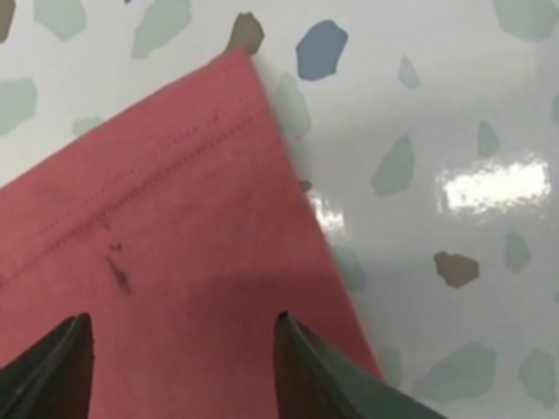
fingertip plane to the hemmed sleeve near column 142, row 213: 4.2 centimetres
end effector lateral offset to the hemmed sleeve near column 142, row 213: Left by 1.1 centimetres
